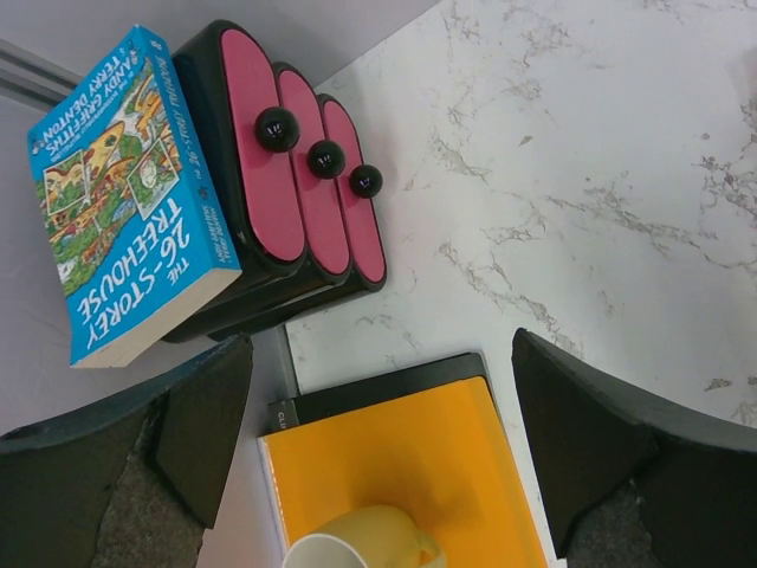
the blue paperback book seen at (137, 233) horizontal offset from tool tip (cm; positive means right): -15.2
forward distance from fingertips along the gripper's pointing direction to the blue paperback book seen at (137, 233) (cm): 12.7
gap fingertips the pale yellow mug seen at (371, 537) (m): 0.243
